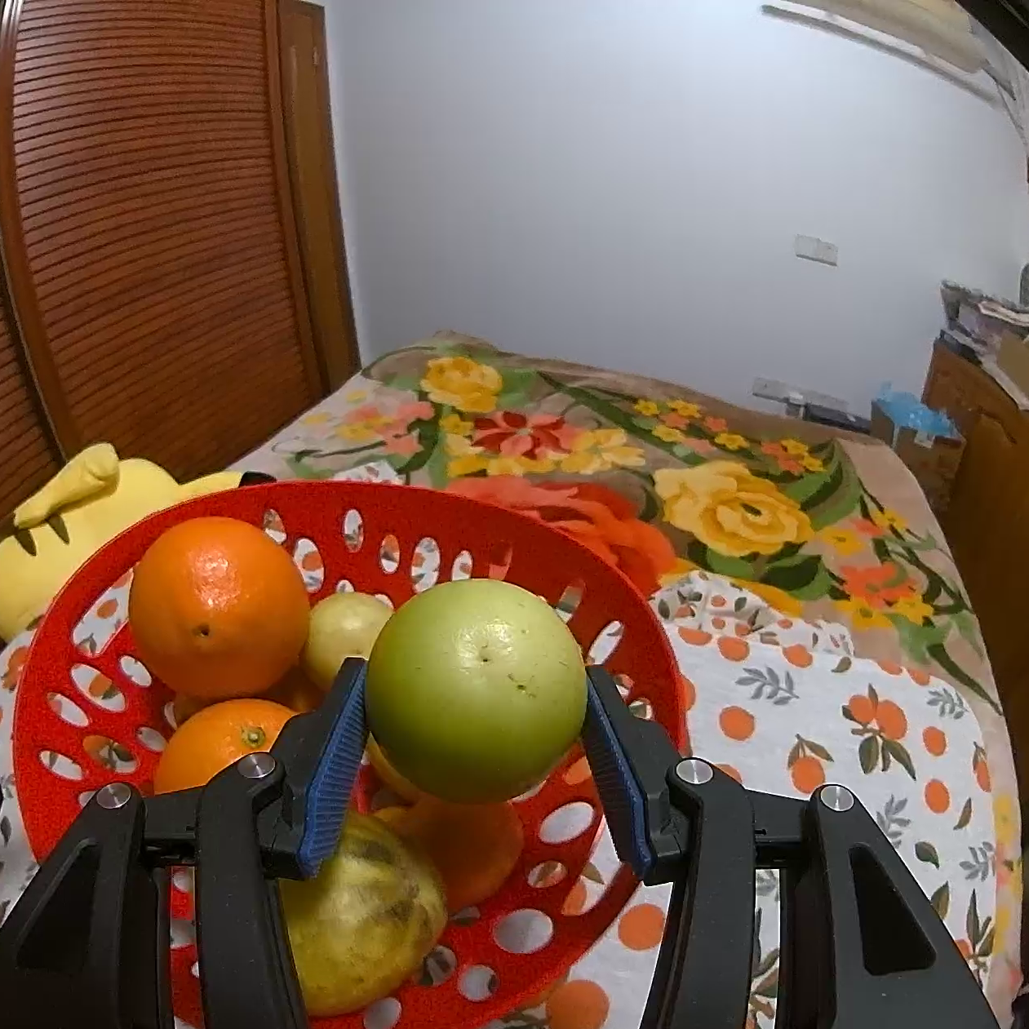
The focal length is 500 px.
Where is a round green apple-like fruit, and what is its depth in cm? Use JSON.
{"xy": [480, 690], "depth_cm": 8.7}
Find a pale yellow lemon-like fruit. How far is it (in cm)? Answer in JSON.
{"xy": [345, 625], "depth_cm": 20.4}
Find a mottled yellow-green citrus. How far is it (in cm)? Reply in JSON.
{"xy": [365, 915], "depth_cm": 8.3}
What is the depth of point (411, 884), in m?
0.095
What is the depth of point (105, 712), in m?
0.169
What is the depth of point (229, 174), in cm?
76.9
